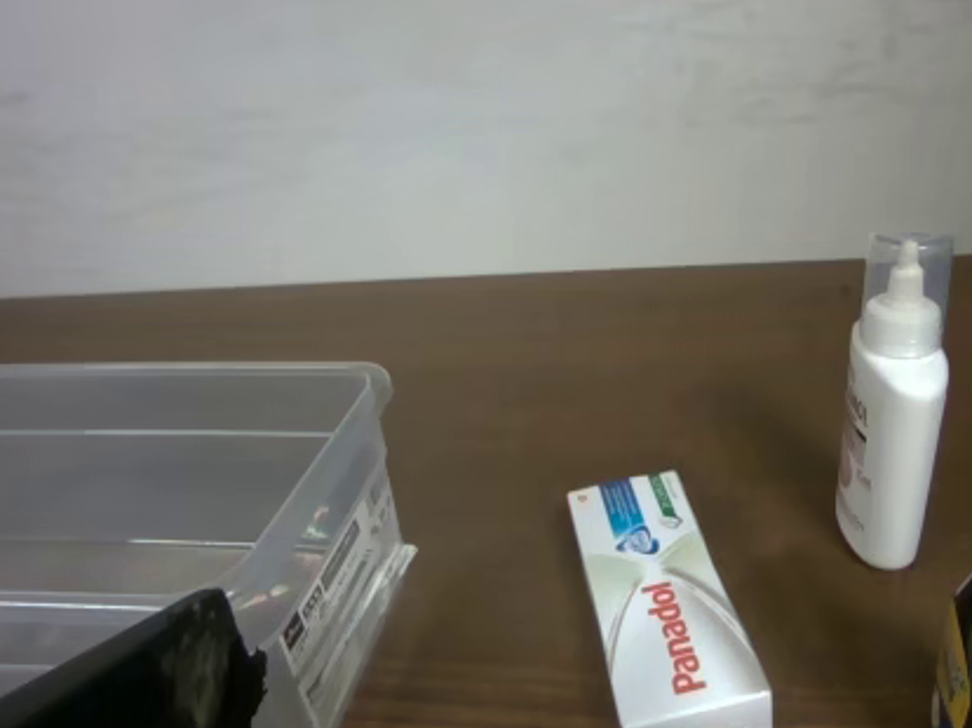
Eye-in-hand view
For someone facing the lens head-on, which arm, left or right, would have to reach across their body to touch the white bottle at (900, 367)?
Right
Would shoving the container at (81, 491) leftward bring it closer to the middle of the picture?
No
